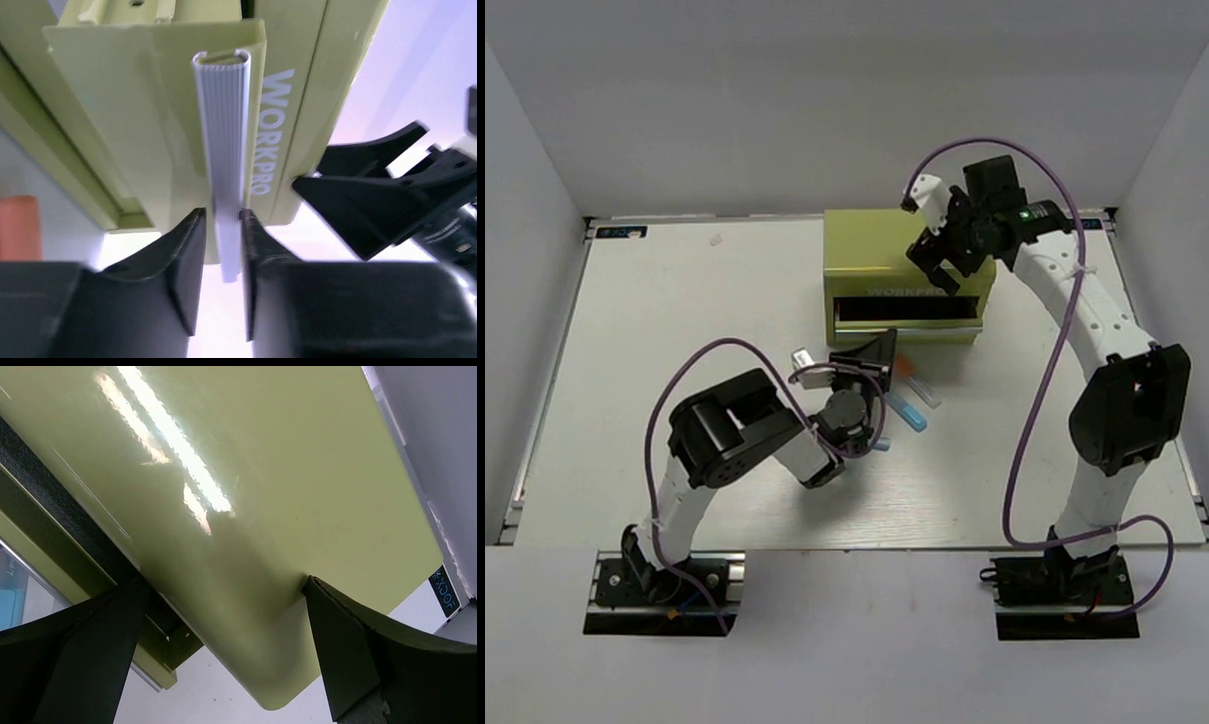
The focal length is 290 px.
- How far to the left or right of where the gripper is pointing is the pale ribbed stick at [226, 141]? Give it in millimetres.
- Something like 3 mm right.
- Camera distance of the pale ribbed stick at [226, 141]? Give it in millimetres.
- Estimated at 98 mm.
